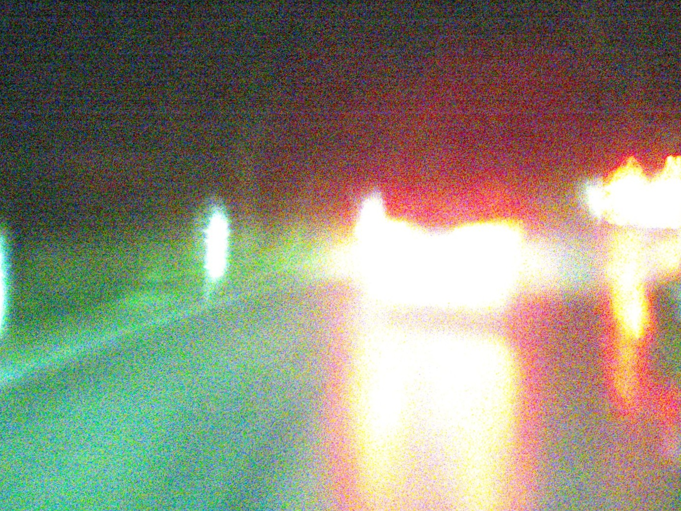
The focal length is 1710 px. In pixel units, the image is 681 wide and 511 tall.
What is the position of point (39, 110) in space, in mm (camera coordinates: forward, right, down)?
(37118, -6559, -3135)

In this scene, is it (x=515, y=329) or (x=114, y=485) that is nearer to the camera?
(x=114, y=485)

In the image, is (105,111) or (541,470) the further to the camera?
(105,111)

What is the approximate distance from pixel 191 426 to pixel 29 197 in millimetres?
20901

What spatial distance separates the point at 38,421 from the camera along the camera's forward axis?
11559mm

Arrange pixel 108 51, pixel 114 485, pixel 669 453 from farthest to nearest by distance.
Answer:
pixel 108 51
pixel 669 453
pixel 114 485

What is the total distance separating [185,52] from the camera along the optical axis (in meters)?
37.1

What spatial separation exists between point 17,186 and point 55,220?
4.44 ft

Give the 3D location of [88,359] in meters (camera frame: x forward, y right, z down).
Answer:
(16.17, -2.39, 0.98)

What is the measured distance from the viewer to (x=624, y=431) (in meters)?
11.9

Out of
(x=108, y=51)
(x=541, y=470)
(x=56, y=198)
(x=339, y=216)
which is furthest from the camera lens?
(x=339, y=216)

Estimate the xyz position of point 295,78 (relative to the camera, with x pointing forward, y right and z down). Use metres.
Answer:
(39.68, -1.05, -4.09)

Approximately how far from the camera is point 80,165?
32187 millimetres

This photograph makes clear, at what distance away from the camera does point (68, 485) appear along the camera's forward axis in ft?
30.3

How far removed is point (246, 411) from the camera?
1244cm

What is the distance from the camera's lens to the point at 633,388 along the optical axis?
1497cm

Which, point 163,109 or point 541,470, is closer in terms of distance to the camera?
point 541,470

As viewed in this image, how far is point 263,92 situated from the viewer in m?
39.4

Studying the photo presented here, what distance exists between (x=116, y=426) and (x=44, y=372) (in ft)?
12.1

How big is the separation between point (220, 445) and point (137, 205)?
24.0 metres

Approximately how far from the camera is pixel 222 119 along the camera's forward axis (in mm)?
42062

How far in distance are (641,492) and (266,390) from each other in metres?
4.77

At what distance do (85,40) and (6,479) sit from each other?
37580 millimetres
